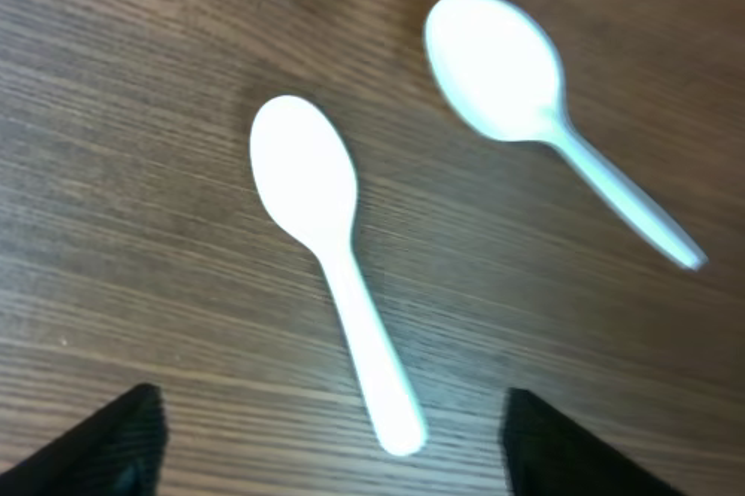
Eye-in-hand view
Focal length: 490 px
**Which horizontal and vertical shift centers the end effector on the pale utensil at x=304, y=176?**
left: 1.0 cm; up: 2.0 cm

**Looking down the gripper's axis, how far ahead of the tips is the pale utensil at x=304, y=176?**
8.7 cm

